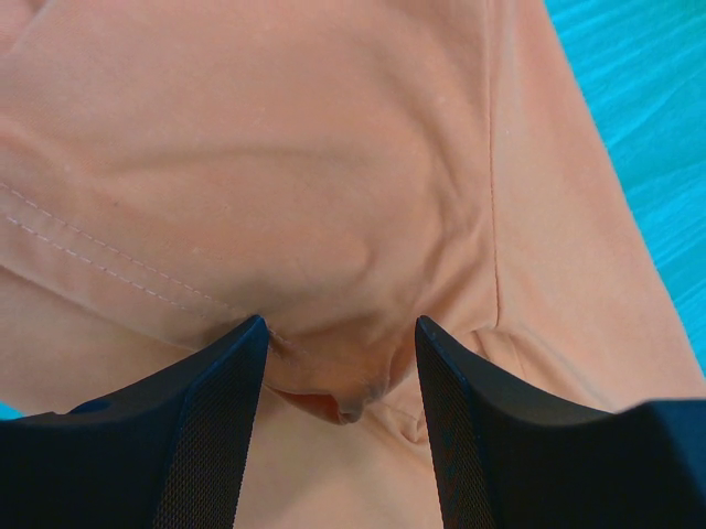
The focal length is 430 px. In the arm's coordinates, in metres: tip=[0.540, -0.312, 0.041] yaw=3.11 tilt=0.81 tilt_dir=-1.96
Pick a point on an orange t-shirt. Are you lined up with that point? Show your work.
Orange t-shirt: pixel (332, 165)
Where the gripper would land, going straight down: (334, 321)
Gap right in the image ≈ -0.001 m
Gap up in the image ≈ 0.054 m
Image right, in the arm's axes = (cos(yaw), sin(yaw)) = (cos(3.11), sin(3.11)) = (-1.000, 0.032)
Image up, in the arm's axes = (-sin(yaw), cos(yaw)) = (-0.032, -1.000)
Move = gap right × image right + gap up × image up = -0.001 × (-1.000, 0.032) + 0.054 × (-0.032, -1.000) = (-0.001, -0.054) m
New position = tip + move = (0.540, -0.312) + (-0.001, -0.054) = (0.539, -0.366) m
Length of the move = √((-0.001)² + (-0.054)²) = 0.054 m
Lined up (within 0.02 m)? 0.054 ≥ 0.02, so no
